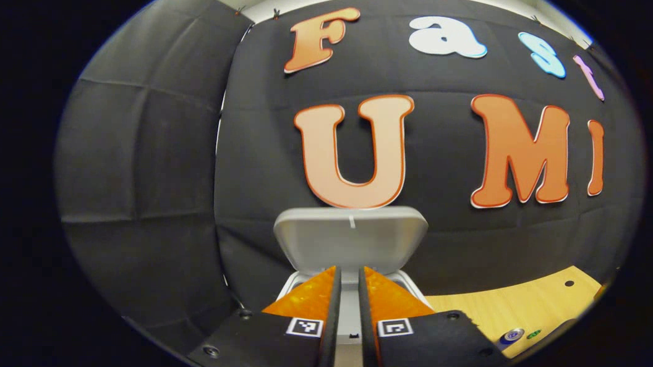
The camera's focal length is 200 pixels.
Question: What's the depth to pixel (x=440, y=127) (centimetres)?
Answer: Roughly 40.8 cm.

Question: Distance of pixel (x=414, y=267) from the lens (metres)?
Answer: Roughly 0.512 m.

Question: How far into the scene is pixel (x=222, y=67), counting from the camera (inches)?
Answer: Roughly 24.1 in.

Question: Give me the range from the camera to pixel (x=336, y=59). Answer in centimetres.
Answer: Roughly 52.2 cm.

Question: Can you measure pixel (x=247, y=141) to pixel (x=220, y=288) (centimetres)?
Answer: Roughly 64.9 cm.

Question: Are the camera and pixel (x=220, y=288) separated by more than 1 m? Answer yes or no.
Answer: No.

